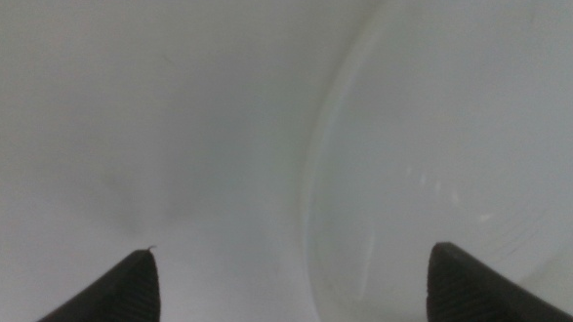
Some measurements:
Point (550, 129) sits 186 mm from the camera.
Point (69, 48) sits 108 mm from the camera.
Looking at point (253, 9) and point (424, 246), the camera sits closer to point (253, 9).
In this image, the depth of point (114, 174) is roughly 124 mm.
In camera coordinates, point (109, 18) has a depth of 108 mm.
Point (292, 43) lies at roughly 129 mm from the camera.
